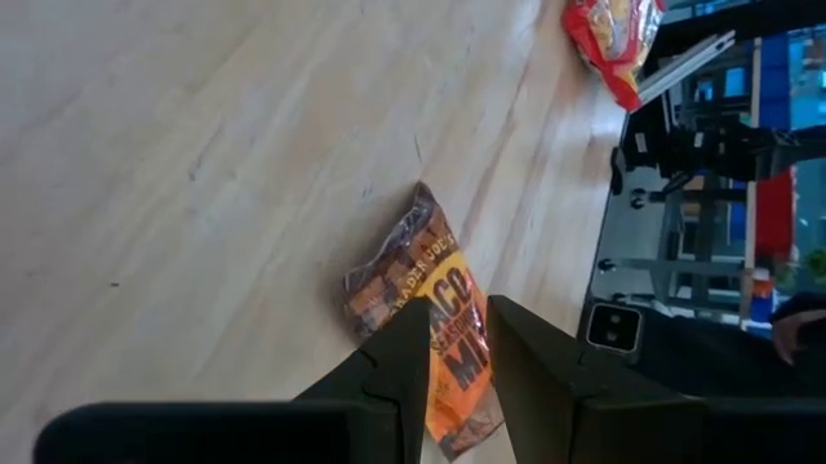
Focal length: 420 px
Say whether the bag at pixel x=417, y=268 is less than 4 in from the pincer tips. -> yes
